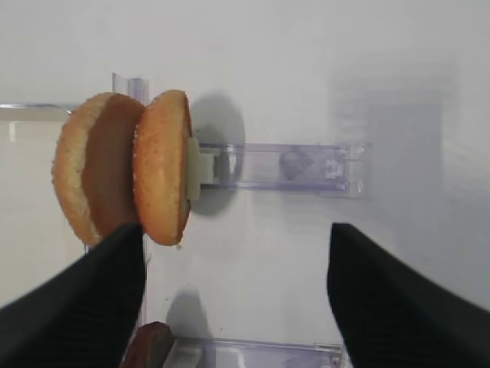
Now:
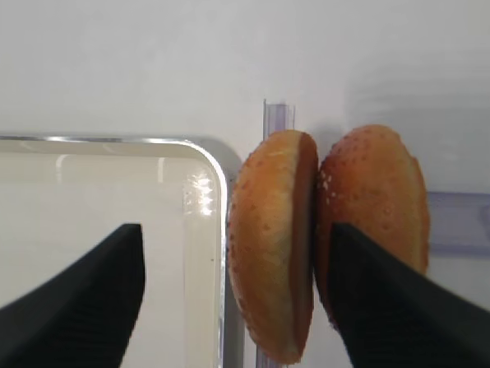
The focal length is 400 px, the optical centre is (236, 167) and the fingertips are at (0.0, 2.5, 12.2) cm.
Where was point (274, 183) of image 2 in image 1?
[79, 123]
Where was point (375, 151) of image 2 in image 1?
[159, 105]
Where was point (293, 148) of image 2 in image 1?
[102, 103]
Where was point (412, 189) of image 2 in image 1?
[175, 128]
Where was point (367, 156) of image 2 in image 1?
[154, 108]
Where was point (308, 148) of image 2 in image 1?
[126, 106]
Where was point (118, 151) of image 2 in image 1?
out of view
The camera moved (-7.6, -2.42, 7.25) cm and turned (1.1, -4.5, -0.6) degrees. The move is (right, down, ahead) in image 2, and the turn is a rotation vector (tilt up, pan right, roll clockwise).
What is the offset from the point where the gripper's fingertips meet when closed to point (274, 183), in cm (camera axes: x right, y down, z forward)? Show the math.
Match in image 1: (79, 123)
Lens distortion: small
Without the rotation = (79, 123) rotated by (-1.1, 4.5, 0.6) degrees = (115, 130)
Parallax in x = 115 − 274 = -159 px
Pixels from centre = 115 − 236 = -121 px
Depth = (focal length × move right − pixels from centre × move ahead) / parallax = (400 × (-7.6) − (-121) × 7.25) / (-159) = (-3040 − (-877.25)) / (-159) = -2162.75 / (-159) = 13.6 cm
Right of the camera = (x − centre x) × depth / focal length = (274 − 236) × 13.6 / 400 = 1.3 cm
Down from the camera = (y − centre y) × depth / focal length = (183 − 167) × 13.6 / 400 = 0.5 cm
Offset = (right, down, depth) − fingertips = (1.3, 0.5, 13.6) − (0.0, 2.5, 12.2) = (1.3, -2.0, 1.4) cm
Between the fingers? no
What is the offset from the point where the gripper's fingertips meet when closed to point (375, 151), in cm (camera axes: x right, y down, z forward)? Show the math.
Match in image 1: (159, 105)
Lens distortion: small
Without the rotation = (159, 105) rotated by (-1.1, 4.5, 0.6) degrees = (192, 113)
Parallax in x = 192 − 375 = -183 px
Pixels from centre = 192 − 236 = -44 px
Depth = (focal length × move right − pixels from centre × move ahead) / parallax = (400 × (-7.6) − (-44) × 7.25) / (-183) = (-3040 − (-319)) / (-183) = -2721 / (-183) = 14.9 cm
Right of the camera = (x − centre x) × depth / focal length = (375 − 236) × 14.9 / 400 = 5.2 cm
Down from the camera = (y − centre y) × depth / focal length = (151 − 167) × 14.9 / 400 = -0.6 cm
Offset = (right, down, depth) − fingertips = (5.2, -0.6, 14.9) − (0.0, 2.5, 12.2) = (5.2, -3.1, 2.7) cm
Between the fingers? no
